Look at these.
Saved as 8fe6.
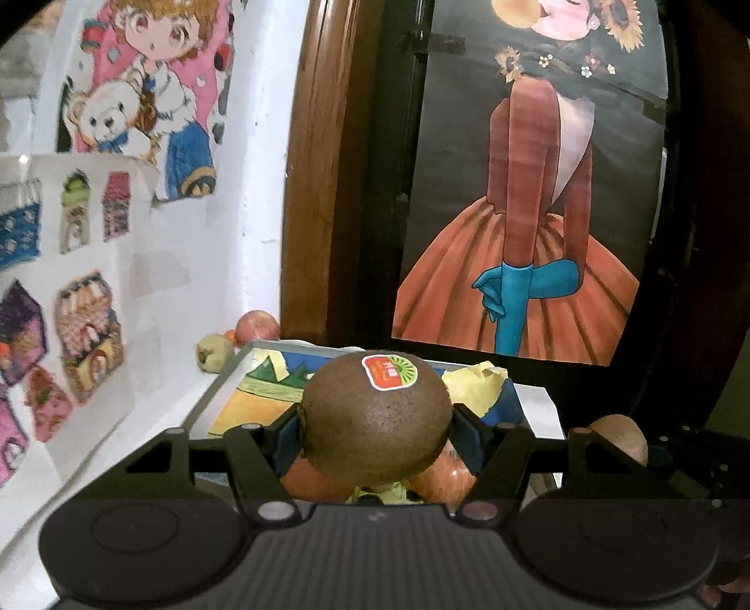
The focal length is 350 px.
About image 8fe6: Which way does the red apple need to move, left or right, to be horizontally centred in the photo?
Right.

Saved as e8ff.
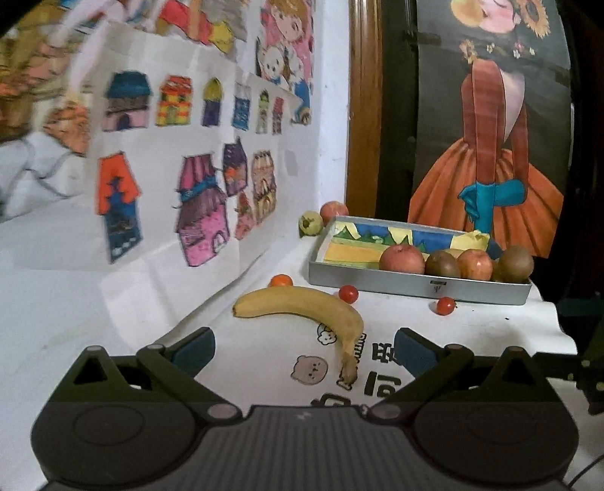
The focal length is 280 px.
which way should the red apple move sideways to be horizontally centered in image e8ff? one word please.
Left.

